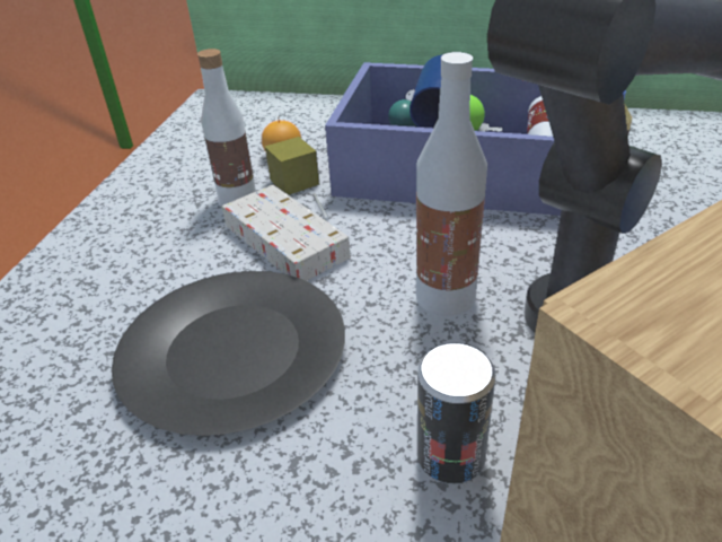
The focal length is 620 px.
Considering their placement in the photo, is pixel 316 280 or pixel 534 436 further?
pixel 316 280

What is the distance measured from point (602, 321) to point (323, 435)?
0.36 m

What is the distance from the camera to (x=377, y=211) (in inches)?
37.21

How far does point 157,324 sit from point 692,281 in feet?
1.93

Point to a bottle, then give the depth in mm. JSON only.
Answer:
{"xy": [450, 199], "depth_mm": 653}

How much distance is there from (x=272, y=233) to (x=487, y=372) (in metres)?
0.42

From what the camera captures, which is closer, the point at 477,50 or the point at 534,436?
the point at 534,436

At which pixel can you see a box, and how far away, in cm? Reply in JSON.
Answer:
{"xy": [287, 233], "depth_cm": 84.6}

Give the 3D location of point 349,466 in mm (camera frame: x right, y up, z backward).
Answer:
(-11, -186, -595)

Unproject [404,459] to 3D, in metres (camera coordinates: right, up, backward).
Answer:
(0.042, -0.181, -0.598)

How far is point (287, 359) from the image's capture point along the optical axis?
70.5 centimetres

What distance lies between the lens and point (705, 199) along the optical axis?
930mm

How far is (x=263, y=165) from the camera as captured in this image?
1077 mm

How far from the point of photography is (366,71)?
3.528 feet

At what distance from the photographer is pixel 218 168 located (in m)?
0.93

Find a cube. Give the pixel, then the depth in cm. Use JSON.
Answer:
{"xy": [292, 165], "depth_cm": 97.0}

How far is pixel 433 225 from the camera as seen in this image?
2.233 ft

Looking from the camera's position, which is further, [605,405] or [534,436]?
[534,436]

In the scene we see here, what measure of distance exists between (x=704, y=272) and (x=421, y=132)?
0.56m

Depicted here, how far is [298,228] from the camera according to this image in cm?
85.3
